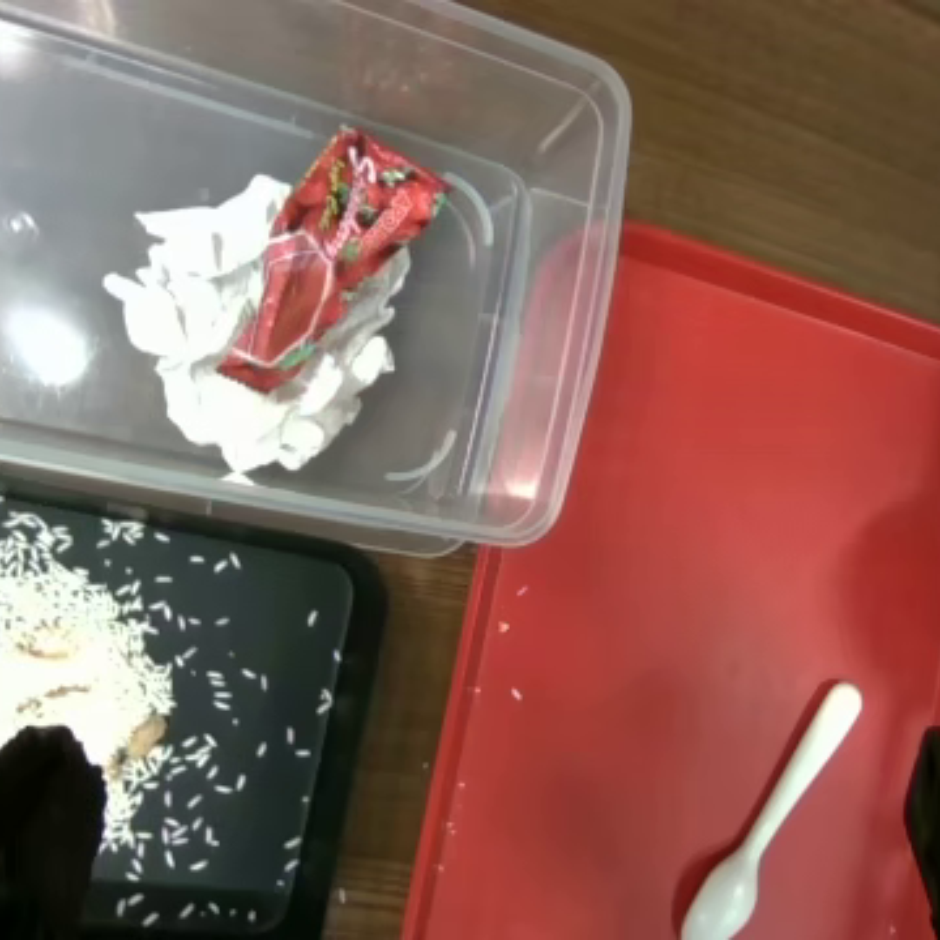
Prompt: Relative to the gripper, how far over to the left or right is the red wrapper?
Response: 6.1 cm to the left

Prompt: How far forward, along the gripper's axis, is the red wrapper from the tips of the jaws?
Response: 30.6 cm

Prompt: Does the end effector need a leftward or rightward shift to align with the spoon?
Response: right

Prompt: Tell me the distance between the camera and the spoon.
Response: 42.4 cm

